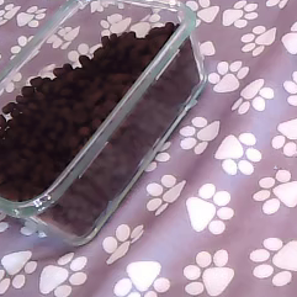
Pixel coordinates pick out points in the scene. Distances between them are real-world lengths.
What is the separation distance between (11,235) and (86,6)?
0.20m

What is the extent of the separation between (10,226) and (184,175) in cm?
13.0

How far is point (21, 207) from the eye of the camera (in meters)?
0.34

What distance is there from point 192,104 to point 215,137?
0.130 ft

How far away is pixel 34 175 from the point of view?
374 mm

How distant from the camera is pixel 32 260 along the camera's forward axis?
1.273 feet

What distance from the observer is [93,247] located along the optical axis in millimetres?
376

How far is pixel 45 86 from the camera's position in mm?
434

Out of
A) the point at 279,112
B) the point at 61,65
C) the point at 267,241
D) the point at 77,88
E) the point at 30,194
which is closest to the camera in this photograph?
the point at 267,241

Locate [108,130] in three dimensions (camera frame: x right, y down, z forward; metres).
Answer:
(-0.024, -0.011, 0.353)

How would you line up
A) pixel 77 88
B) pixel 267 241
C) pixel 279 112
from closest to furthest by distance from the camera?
pixel 267 241 < pixel 279 112 < pixel 77 88

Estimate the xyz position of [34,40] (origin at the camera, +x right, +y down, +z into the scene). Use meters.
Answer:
(-0.082, -0.079, 0.442)

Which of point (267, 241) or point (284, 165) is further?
point (284, 165)

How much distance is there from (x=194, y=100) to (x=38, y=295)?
175 millimetres

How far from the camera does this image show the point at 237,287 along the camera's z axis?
1.029 feet

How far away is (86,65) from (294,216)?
20.4cm

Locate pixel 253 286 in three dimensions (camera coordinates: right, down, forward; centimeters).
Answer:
(5.9, 7.9, 31.0)

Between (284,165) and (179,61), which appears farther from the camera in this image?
(179,61)

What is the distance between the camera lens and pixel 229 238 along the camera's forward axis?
337 mm

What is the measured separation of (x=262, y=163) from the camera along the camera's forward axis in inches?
14.29

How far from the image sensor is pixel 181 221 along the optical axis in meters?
0.36

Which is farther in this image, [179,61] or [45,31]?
[45,31]

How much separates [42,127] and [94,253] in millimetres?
100
